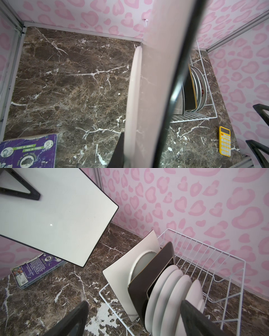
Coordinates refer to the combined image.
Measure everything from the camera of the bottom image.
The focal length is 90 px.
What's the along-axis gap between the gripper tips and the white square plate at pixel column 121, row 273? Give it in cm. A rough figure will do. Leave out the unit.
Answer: 12
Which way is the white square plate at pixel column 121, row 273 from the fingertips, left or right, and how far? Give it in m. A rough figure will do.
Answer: left 0.03
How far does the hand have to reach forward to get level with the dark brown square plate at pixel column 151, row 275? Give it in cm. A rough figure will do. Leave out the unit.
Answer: 12
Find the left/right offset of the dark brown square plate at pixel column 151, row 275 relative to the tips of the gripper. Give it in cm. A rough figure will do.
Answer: right 4
